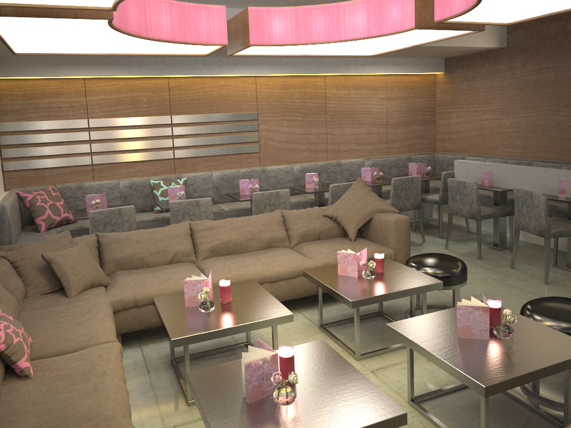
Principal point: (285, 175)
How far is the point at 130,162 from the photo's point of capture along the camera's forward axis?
18.5ft

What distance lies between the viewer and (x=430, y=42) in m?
3.13

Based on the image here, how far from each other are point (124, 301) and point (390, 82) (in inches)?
196

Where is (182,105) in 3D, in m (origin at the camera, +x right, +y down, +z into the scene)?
(-1.21, -0.83, 5.81)

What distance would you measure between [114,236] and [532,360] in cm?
281

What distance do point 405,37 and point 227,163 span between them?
3.55m

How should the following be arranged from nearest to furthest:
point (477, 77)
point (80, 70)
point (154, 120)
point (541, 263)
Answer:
point (541, 263)
point (80, 70)
point (154, 120)
point (477, 77)

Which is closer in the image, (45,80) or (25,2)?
(25,2)

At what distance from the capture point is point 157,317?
324 centimetres

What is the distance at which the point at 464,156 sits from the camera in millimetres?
6559

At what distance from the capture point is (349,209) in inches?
164

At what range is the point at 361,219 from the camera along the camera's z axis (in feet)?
13.6

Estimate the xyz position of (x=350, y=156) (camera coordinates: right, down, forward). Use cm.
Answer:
(89, -25, 676)

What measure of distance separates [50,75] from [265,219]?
282cm

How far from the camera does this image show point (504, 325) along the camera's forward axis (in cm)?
227

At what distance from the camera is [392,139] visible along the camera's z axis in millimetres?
7006

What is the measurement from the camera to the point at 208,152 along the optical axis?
596cm

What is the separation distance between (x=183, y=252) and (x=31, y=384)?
1.72 metres

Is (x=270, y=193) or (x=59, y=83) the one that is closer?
(x=270, y=193)

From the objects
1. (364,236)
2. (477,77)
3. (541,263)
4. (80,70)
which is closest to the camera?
(364,236)

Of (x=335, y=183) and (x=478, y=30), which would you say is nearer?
(x=478, y=30)

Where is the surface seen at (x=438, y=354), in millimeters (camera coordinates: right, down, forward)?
(668, 784, 2160)

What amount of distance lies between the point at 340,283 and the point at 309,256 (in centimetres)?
74
